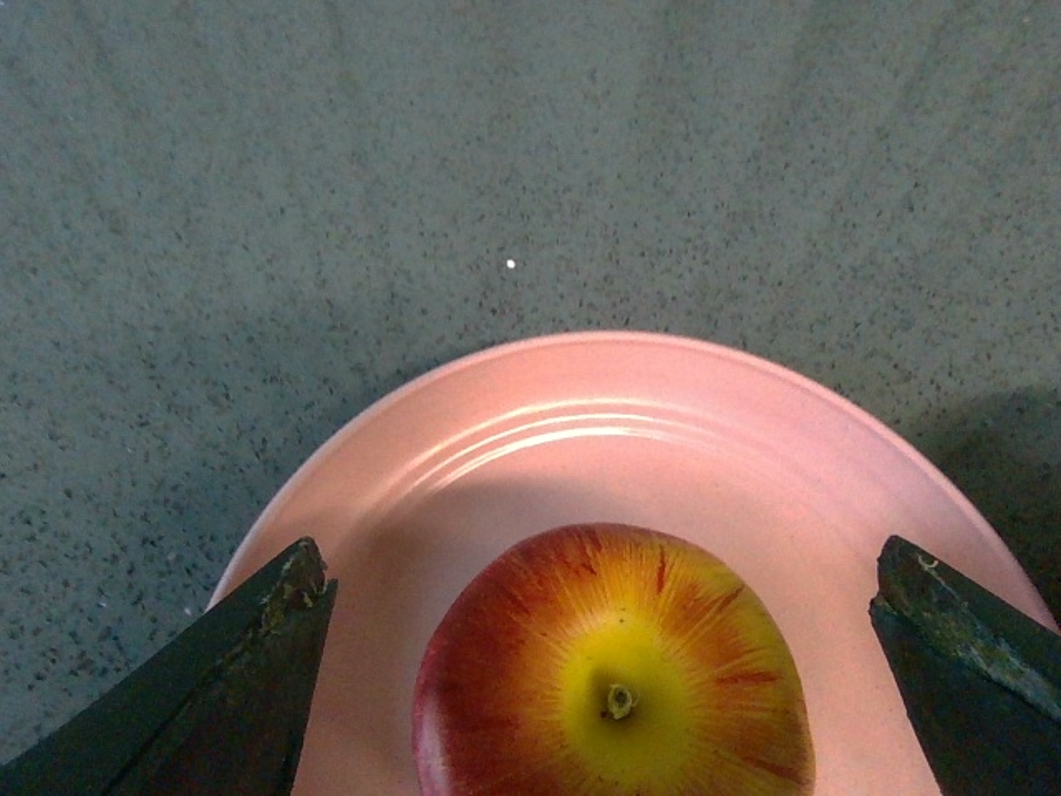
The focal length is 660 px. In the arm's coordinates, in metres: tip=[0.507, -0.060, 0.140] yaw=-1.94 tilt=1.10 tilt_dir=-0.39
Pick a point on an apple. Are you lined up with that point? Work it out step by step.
Apple: pixel (605, 662)
Spot straight below the gripper: (576, 582)
Offset right in the picture ≈ 0.004 m
Offset up in the picture ≈ -0.013 m
Picture right, in the arm's axes = (cos(yaw), sin(yaw)) = (cos(-1.94), sin(-1.94)) = (-0.361, -0.933)
Picture up, in the arm's axes = (-sin(yaw), cos(yaw)) = (0.933, -0.361)
Move = offset right × picture right + offset up × picture up = 0.004 × (-0.361, -0.933) + (-0.013) × (0.933, -0.361) = (-0.014, 0.001) m
New position = tip + move = (0.507, -0.060) + (-0.014, 0.001) = (0.493, -0.059) m
Length of the move = √((-0.014)² + 0.001²) = 0.014 m
Lined up (within 0.02 m)? 0.014 < 0.02, so yes
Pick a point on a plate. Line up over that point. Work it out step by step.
Plate: pixel (698, 440)
Spot straight below the gripper: (576, 582)
Offset right in the picture ≈ 0.044 m
Offset up in the picture ≈ 0.062 m
Picture right, in the arm's axes = (cos(yaw), sin(yaw)) = (cos(-1.94), sin(-1.94)) = (-0.361, -0.933)
Picture up, in the arm's axes = (-sin(yaw), cos(yaw)) = (0.933, -0.361)
Move = offset right × picture right + offset up × picture up = 0.044 × (-0.361, -0.933) + 0.062 × (0.933, -0.361) = (0.042, -0.063) m
New position = tip + move = (0.507, -0.060) + (0.042, -0.063) = (0.549, -0.123) m
Length of the move = √(0.042² + (-0.063)²) = 0.076 m
Lined up to begin with (within 0.02 m)? 0.076 ≥ 0.02, so no
